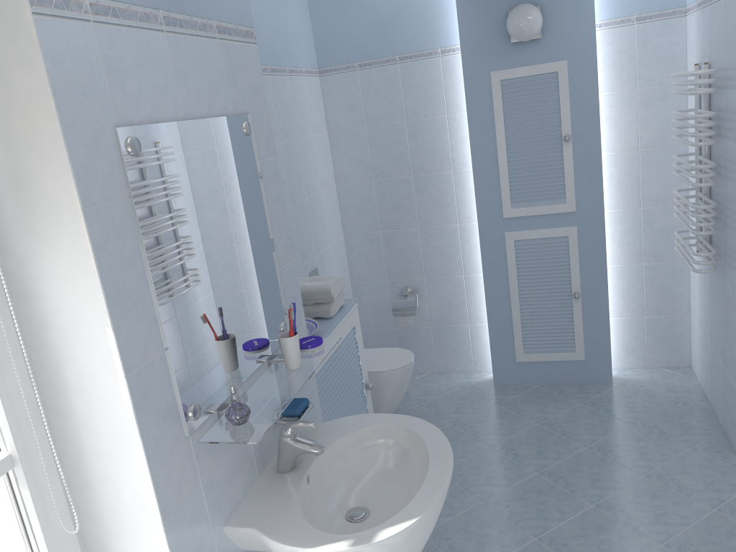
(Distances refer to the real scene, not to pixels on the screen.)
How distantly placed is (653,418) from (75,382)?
9.80ft

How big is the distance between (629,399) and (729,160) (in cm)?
146

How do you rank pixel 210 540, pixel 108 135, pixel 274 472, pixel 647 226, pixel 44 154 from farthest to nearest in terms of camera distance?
1. pixel 647 226
2. pixel 274 472
3. pixel 210 540
4. pixel 108 135
5. pixel 44 154

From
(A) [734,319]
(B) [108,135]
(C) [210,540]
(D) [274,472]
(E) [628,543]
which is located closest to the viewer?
(B) [108,135]

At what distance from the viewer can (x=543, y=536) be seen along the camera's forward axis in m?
2.60

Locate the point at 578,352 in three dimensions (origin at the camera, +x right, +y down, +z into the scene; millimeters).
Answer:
(1251, 456, 3793)

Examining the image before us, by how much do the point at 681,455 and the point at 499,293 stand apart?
51.2 inches

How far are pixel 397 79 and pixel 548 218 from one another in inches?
47.8

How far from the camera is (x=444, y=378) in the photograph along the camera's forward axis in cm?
419

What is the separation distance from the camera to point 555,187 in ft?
11.7

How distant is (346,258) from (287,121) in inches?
43.7

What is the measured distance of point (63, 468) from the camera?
1351 mm

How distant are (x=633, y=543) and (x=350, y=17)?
10.2ft

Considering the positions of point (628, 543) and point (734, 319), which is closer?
point (628, 543)

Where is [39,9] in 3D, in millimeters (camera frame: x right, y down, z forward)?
(-562, -456, 1091)

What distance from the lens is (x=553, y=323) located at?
149 inches

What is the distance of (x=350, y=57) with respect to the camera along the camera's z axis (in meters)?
3.85

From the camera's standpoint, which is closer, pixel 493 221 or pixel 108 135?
pixel 108 135

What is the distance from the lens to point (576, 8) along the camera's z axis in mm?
3293

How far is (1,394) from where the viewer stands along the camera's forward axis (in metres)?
1.19

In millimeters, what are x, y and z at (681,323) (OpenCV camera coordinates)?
(1862, 280, 3792)

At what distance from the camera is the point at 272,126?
3.22m

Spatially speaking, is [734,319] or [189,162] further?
[734,319]
